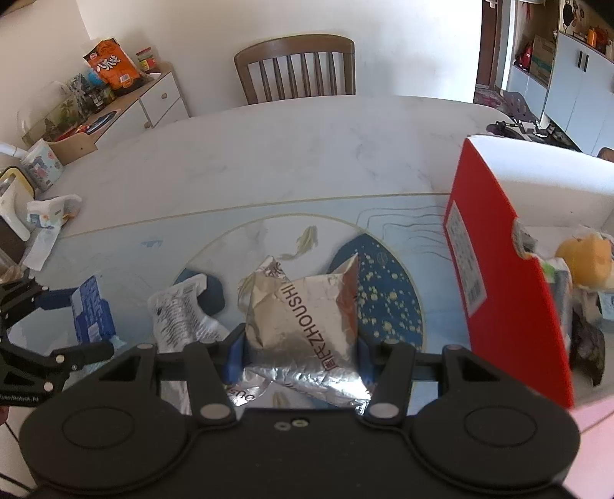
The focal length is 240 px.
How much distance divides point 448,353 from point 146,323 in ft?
0.904

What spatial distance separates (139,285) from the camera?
0.833ft

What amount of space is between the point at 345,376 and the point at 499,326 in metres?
0.121

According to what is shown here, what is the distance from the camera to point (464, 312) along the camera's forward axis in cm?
18.4

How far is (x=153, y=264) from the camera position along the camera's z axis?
265 mm

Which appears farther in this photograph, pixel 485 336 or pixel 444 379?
pixel 485 336

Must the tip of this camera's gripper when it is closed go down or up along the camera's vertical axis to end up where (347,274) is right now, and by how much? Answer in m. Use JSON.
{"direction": "up", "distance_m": 0.027}

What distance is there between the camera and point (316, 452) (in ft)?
0.133

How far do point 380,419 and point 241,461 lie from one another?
34 millimetres

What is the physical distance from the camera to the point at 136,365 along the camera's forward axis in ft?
0.225

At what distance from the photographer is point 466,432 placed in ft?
0.125

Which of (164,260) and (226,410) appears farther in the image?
(164,260)

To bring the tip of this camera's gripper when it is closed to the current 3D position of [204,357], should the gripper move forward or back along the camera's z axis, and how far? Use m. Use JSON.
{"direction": "back", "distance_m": 0.048}

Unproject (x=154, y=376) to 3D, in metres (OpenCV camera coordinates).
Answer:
(-0.050, 0.040, 0.064)

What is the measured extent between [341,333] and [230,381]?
0.174 feet

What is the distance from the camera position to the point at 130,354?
0.071 metres

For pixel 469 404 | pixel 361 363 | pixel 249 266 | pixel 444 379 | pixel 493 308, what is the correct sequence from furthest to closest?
pixel 249 266 > pixel 493 308 > pixel 361 363 > pixel 444 379 > pixel 469 404

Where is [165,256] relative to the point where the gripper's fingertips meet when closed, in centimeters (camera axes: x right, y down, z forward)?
(-17.2, -3.6, 13.7)

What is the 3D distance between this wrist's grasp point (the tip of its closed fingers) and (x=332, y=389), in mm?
39

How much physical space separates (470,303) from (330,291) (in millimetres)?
141

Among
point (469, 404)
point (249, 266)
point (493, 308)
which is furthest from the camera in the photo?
point (249, 266)

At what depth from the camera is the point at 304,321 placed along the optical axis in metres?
0.110

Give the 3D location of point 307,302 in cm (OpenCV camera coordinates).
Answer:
(0.1, 2.2, 11.5)

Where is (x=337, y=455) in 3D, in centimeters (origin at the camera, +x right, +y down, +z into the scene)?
(0.7, 4.2, 3.9)

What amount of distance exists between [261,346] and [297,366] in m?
0.019

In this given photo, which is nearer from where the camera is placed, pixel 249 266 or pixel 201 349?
pixel 201 349

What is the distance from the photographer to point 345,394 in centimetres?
10.2
